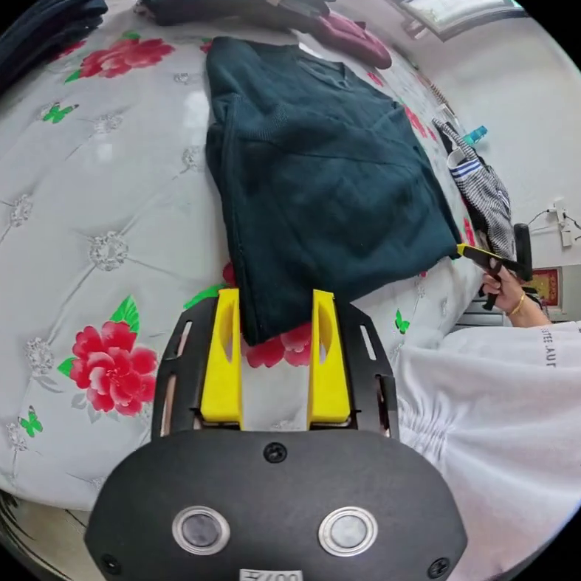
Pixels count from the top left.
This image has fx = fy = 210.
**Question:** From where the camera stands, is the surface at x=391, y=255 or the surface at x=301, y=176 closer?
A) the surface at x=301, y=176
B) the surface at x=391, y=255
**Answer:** A

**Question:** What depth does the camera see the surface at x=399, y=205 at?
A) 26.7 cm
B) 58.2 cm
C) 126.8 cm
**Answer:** A

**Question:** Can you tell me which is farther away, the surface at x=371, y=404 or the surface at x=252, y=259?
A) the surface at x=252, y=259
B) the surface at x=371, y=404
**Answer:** A

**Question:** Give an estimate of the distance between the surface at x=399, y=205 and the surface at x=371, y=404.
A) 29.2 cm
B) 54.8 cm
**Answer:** A

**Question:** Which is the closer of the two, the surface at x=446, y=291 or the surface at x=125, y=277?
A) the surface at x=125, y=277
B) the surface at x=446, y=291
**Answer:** A

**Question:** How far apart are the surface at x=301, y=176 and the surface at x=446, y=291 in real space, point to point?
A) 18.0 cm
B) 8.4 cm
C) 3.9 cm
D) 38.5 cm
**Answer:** D

